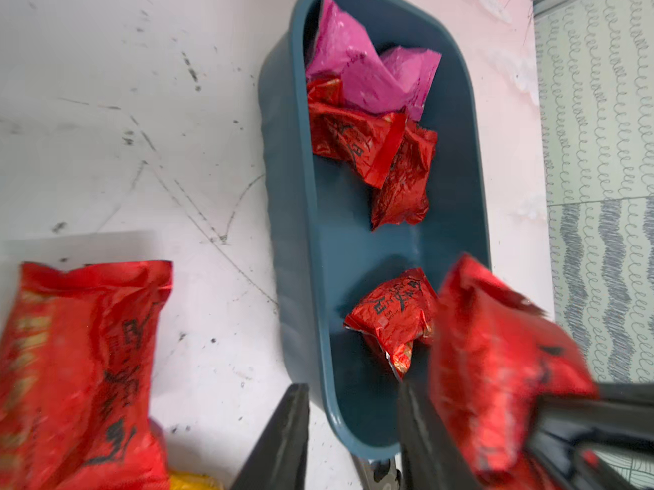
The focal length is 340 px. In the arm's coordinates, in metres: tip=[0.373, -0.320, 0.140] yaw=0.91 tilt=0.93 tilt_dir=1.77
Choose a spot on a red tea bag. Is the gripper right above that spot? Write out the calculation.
Red tea bag: at (503, 370)
Where the gripper would land: (210, 343)
Offset right in the image ≈ 0.027 m
Offset up in the image ≈ 0.009 m (measured in the arm's xy plane; from this camera angle, the point appears below the landing spot)
Image right, in the arm's axes = (cos(yaw), sin(yaw)) = (cos(0.91), sin(0.91)) = (0.614, 0.790)
Image up, in the arm's axes = (-sin(yaw), cos(yaw)) = (-0.790, 0.614)
Move = offset right × image right + offset up × image up = 0.027 × (0.614, 0.790) + 0.009 × (-0.790, 0.614) = (0.009, 0.027) m
New position = tip + move = (0.373, -0.320) + (0.009, 0.027) = (0.382, -0.293) m
Distance to move = √(0.009² + 0.027²) = 0.028 m
Lined up (within 0.02 m)? 0.028 ≥ 0.02, so no
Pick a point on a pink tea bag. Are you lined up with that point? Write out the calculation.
Pink tea bag: at (369, 71)
Where the gripper would land: (210, 343)
Offset right in the image ≈ 0.061 m
Offset up in the image ≈ 0.148 m
Image right, in the arm's axes = (cos(yaw), sin(yaw)) = (cos(0.91), sin(0.91)) = (0.614, 0.790)
Image up, in the arm's axes = (-sin(yaw), cos(yaw)) = (-0.790, 0.614)
Move = offset right × image right + offset up × image up = 0.061 × (0.614, 0.790) + 0.148 × (-0.790, 0.614) = (-0.079, 0.139) m
New position = tip + move = (0.373, -0.320) + (-0.079, 0.139) = (0.294, -0.181) m
Distance to move = √((-0.079)² + 0.139²) = 0.160 m
Lined up (within 0.02 m)? 0.160 ≥ 0.02, so no
